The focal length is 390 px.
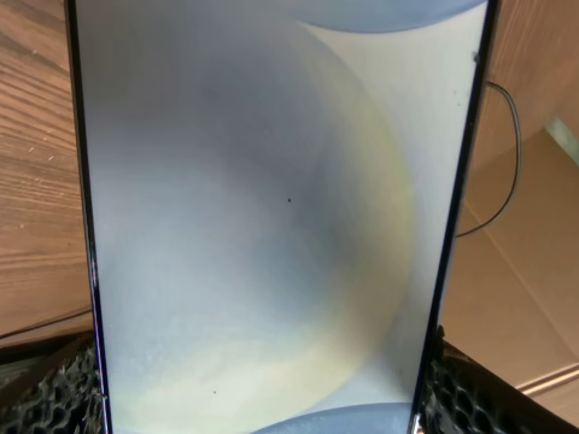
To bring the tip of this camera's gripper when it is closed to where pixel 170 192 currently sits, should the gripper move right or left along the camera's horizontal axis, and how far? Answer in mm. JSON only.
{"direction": "left", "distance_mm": 18}

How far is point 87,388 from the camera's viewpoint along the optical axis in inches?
3.12

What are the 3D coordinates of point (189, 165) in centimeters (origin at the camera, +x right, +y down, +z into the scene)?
(-2.0, -1.0, 7.6)

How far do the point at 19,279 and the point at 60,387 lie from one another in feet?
0.962

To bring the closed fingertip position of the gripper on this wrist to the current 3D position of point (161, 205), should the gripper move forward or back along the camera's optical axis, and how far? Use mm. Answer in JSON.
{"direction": "back", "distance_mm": 18}

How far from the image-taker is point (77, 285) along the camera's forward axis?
0.369 m

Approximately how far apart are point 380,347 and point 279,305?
25 mm

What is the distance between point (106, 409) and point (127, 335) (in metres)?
0.021

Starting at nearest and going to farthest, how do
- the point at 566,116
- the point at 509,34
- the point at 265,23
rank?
the point at 265,23, the point at 509,34, the point at 566,116

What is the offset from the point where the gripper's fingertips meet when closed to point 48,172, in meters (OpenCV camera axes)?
(-0.131, -0.059, 0.120)

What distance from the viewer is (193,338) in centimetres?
8.7

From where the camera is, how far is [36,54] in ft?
0.503

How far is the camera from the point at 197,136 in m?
0.074

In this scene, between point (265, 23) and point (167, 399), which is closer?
point (265, 23)

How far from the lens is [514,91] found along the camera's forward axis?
51.7 centimetres

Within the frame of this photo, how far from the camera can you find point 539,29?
386mm

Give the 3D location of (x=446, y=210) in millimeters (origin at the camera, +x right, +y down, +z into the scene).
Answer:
(32, -1, 81)

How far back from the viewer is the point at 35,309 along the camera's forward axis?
369mm

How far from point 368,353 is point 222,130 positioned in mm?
58

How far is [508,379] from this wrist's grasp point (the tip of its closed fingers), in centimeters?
92.5

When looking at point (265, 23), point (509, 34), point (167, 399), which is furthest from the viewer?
point (509, 34)

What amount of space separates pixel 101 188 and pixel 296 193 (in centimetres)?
3.8

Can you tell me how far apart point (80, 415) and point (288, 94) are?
78mm

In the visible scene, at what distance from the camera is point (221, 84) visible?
7.2cm

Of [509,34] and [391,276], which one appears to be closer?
[391,276]

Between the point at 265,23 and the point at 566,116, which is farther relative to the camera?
the point at 566,116

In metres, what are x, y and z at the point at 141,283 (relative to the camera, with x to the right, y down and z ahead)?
(-0.031, 0.014, 0.082)
